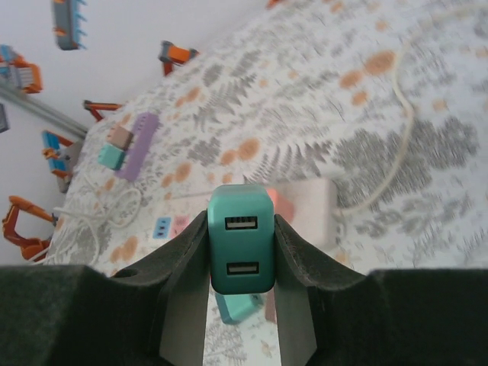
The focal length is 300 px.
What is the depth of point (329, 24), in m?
0.478
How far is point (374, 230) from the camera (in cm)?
30.8
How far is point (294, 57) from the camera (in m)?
0.496
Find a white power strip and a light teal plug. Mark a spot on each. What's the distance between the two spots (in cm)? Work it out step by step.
White power strip: pixel (313, 197), depth ≈ 33.1 cm
Light teal plug: pixel (239, 211), depth ≈ 11.6 cm
Offset in the image plane ≈ 7.7 cm
Depth offset = 33.1 - 11.6 = 21.5 cm
Total distance = √(offset in the image plane² + depth offset²) = √(7.7² + 21.5²) = 22.8 cm
